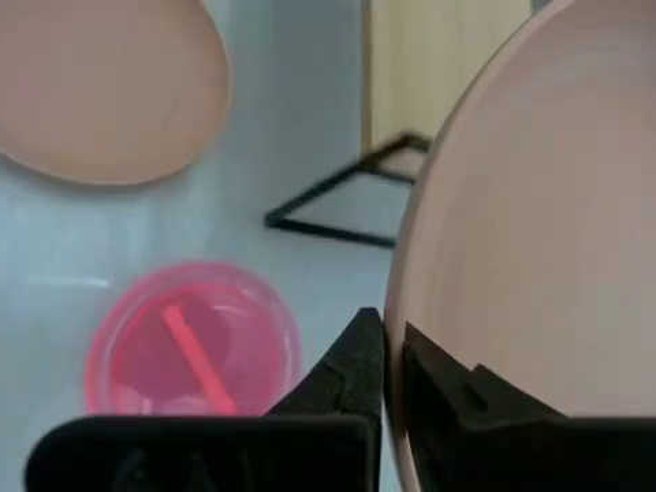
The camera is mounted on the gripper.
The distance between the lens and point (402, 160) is 11 in.
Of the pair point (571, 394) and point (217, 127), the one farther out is point (217, 127).
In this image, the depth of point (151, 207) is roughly 13 in.
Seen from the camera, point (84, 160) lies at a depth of 12 in.
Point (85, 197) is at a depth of 12 in.
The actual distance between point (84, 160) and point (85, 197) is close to 1 in.
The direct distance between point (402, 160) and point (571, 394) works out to 7 in.
